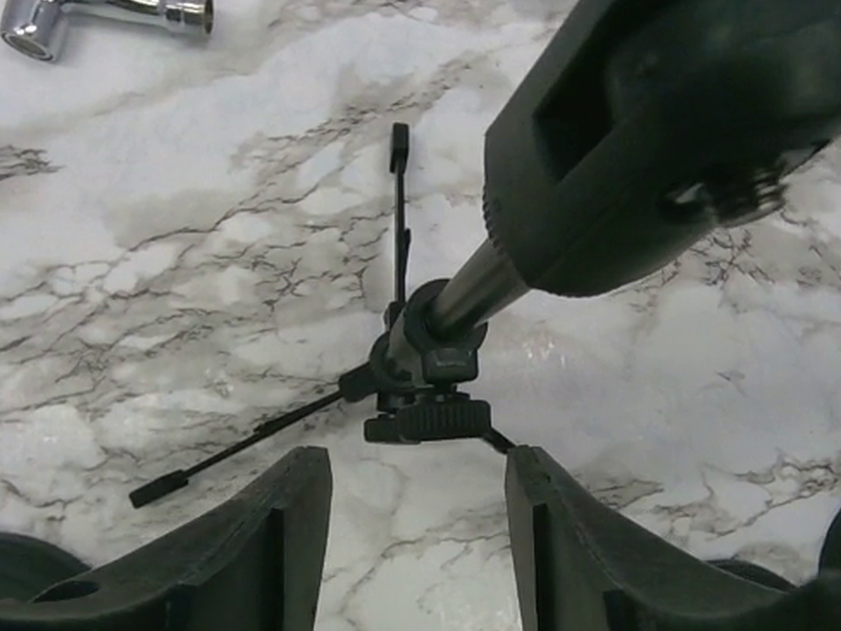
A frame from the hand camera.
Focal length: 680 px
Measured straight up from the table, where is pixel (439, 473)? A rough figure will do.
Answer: Approximately 0 inches.
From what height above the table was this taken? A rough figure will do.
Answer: Approximately 12 inches.
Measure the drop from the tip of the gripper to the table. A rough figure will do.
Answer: Approximately 6 inches.
